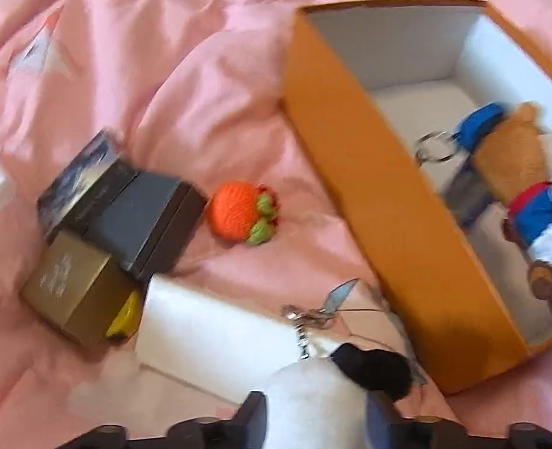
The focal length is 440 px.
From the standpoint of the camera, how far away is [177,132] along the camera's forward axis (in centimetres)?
37.1

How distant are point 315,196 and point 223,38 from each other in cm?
19.2

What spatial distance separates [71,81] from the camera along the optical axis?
401 mm

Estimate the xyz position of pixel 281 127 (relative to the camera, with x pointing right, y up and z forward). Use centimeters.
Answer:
(0.4, 8.9, 39.8)

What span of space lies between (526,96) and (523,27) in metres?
0.13

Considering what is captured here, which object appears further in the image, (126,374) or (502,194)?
(126,374)

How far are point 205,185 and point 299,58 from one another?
0.417ft

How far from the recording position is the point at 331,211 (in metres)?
0.36

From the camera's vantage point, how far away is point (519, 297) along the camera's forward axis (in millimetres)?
321

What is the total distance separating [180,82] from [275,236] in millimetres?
174

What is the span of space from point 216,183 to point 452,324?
20.4 centimetres

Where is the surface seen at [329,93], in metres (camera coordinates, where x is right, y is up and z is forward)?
(0.038, 0.097, 0.314)

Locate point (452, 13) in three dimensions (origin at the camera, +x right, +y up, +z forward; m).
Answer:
(0.167, 0.217, 0.381)

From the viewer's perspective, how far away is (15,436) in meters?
0.20

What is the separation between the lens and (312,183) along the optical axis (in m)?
0.37

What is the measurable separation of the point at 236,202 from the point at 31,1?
426 mm

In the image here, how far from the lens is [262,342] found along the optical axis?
0.849 feet

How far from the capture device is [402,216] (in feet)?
0.90

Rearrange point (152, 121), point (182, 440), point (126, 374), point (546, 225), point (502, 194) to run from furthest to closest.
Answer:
1. point (152, 121)
2. point (126, 374)
3. point (502, 194)
4. point (546, 225)
5. point (182, 440)

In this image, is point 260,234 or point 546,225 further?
point 260,234

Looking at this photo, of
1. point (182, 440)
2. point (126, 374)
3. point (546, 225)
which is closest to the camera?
point (182, 440)

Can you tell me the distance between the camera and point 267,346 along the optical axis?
25.7cm

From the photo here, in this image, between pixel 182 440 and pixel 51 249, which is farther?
pixel 51 249
